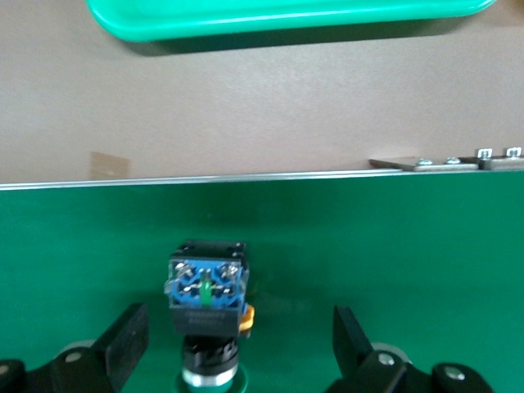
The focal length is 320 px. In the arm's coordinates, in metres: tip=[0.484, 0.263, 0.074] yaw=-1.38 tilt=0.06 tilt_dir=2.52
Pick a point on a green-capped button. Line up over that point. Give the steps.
Green-capped button: at (206, 295)
Where the gripper would land: (243, 313)
Offset right in the picture ~ -0.013 m
Offset up in the picture ~ 0.020 m
Picture right, in the arm's axes = (cos(yaw), sin(yaw)) = (cos(-1.38), sin(-1.38)) = (0.190, -0.982)
Picture up, in the arm's axes = (-sin(yaw), cos(yaw)) = (0.982, 0.190)
Move = offset right * picture right + offset up * picture up = -0.013 * (0.190, -0.982) + 0.020 * (0.982, 0.190) = (0.017, 0.017) m
Target = tip + move = (0.484, 0.263) + (0.017, 0.017) = (0.501, 0.280) m
Distance to move = sqrt(0.017**2 + 0.017**2) = 0.024 m
Lined up to begin with (within 0.02 m)? 0.024 >= 0.02, so no
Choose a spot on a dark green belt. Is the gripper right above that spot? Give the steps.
Dark green belt: at (393, 262)
Where the gripper would land: (243, 313)
Offset right in the picture ~ 0.078 m
Offset up in the picture ~ 0.025 m
Picture right, in the arm's axes = (cos(yaw), sin(yaw)) = (cos(-1.38), sin(-1.38)) = (0.190, -0.982)
Picture up, in the arm's axes = (-sin(yaw), cos(yaw)) = (0.982, 0.190)
Move = offset right * picture right + offset up * picture up = 0.078 * (0.190, -0.982) + 0.025 * (0.982, 0.190) = (0.039, -0.072) m
Target = tip + move = (0.484, 0.263) + (0.039, -0.072) = (0.523, 0.191) m
Distance to move = sqrt(0.039**2 + (-0.072)**2) = 0.082 m
Lined up (within 0.02 m)? 0.082 >= 0.02, so no
